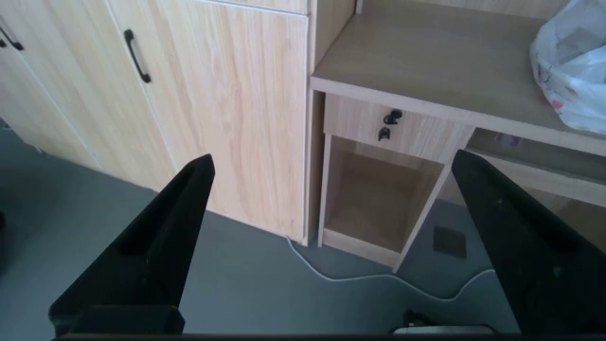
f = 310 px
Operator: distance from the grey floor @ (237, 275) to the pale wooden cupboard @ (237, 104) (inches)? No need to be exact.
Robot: Roughly 24 in.
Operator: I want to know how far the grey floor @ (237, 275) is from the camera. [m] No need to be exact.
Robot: Roughly 1.07 m.
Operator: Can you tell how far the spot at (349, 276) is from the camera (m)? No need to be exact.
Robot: Roughly 1.07 m.
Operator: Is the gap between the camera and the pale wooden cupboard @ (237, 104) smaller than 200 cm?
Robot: Yes.
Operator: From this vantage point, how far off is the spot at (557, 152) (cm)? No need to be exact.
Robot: Roughly 60 cm.
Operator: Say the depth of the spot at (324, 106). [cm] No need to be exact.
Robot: Roughly 71 cm.
